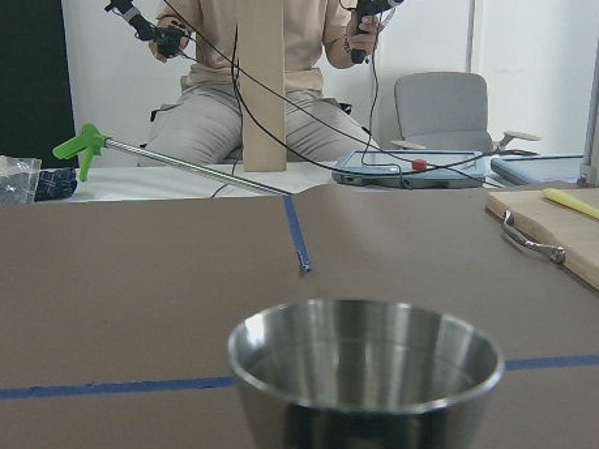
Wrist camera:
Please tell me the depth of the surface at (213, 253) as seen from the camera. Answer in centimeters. That's 53.9 cm.
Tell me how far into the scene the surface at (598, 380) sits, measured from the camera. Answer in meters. About 0.338 m.
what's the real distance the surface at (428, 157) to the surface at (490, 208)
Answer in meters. ~0.670 m
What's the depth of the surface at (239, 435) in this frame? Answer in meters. Somewhere near 0.297 m.
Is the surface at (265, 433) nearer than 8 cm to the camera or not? nope
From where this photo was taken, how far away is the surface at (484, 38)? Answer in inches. 103.2 in, roughly.
